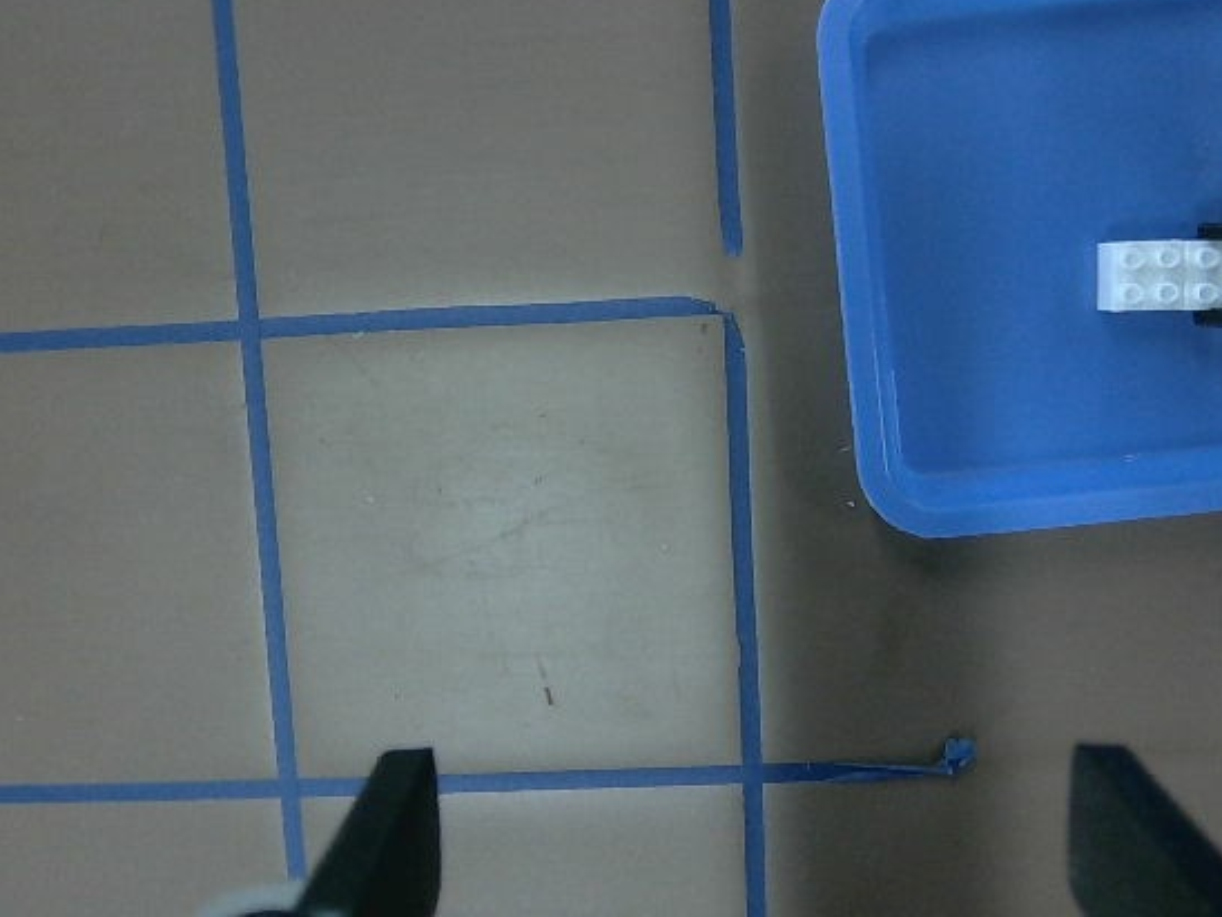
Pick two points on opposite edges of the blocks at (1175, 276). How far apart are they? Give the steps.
Real span ≈ 3.3 cm
Edge pixels: (1175, 239), (1175, 311)
Span in pixels = 311 − 239 = 72 px
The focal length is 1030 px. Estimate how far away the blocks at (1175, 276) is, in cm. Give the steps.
Depth = focal length × real span ÷ span in pixels = 1030 × 3.3 ÷ 72 = 47.2 cm
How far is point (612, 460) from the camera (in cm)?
52.0
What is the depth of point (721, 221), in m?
0.51
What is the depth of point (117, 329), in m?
0.52
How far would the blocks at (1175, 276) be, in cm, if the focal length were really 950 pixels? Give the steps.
Depth = focal length × real span ÷ span in pixels = 950 × 3.3 ÷ 72 = 43.5 cm
